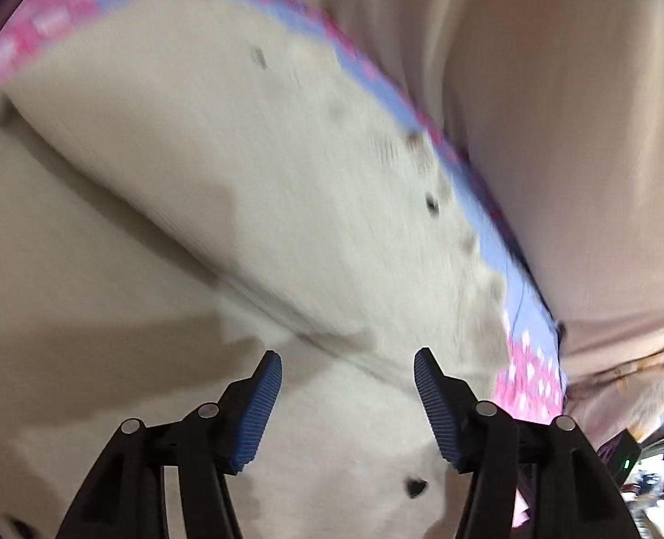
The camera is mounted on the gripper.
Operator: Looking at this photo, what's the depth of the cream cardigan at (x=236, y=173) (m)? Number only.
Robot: 0.150
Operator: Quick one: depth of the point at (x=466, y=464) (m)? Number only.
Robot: 0.059
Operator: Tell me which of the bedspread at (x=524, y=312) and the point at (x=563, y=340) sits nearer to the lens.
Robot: bedspread at (x=524, y=312)
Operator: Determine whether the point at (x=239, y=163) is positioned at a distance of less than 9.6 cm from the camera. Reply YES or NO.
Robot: NO
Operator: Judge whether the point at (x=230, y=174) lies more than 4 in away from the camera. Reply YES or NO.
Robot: YES
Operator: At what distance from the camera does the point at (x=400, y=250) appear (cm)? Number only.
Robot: 21.4
